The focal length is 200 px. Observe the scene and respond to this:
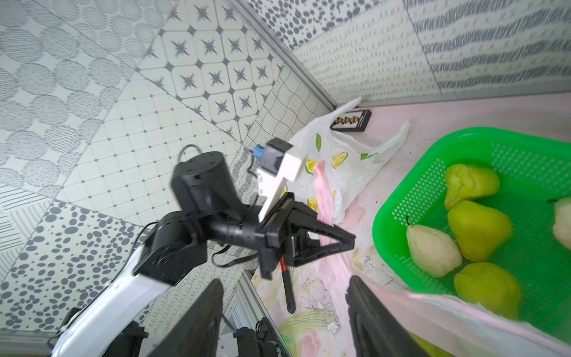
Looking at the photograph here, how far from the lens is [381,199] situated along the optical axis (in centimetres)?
51.0

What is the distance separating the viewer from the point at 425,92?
547 millimetres

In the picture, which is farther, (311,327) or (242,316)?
(242,316)

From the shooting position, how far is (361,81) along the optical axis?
2.098ft

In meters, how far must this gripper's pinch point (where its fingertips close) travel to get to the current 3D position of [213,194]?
0.175

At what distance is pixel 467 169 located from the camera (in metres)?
0.338

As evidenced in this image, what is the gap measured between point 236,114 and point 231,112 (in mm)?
18

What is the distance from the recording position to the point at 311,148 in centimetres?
68.2

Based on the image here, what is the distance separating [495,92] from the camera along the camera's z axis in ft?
1.416

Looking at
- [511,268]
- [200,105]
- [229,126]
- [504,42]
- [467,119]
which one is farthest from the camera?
[229,126]

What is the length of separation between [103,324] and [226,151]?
0.485 m

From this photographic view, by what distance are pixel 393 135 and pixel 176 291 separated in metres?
0.824

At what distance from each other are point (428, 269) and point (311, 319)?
31.0cm

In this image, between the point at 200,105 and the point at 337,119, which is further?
the point at 337,119

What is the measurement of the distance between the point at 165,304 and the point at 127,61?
0.693 metres

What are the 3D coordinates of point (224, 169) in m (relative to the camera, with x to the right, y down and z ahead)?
(-0.073, -0.007, 0.254)

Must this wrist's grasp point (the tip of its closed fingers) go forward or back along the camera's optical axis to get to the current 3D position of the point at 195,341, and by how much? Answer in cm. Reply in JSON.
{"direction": "back", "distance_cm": 2.7}

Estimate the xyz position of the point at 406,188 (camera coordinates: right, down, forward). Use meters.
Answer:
(0.236, 0.024, 0.382)

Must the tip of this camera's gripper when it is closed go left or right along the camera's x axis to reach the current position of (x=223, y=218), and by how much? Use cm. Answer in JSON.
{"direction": "left", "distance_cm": 8.1}

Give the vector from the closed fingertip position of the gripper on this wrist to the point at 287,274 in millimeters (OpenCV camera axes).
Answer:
(14, 235, 518)

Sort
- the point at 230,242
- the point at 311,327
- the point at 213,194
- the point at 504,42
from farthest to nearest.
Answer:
the point at 311,327, the point at 504,42, the point at 230,242, the point at 213,194

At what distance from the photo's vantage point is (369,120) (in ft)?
2.123

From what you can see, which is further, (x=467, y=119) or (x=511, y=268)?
(x=467, y=119)

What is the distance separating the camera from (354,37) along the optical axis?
20.19 inches

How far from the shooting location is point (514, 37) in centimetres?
34.6

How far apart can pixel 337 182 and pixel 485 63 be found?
380 mm

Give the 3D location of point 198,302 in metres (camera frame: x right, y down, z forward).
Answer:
(-0.032, 0.046, 0.076)
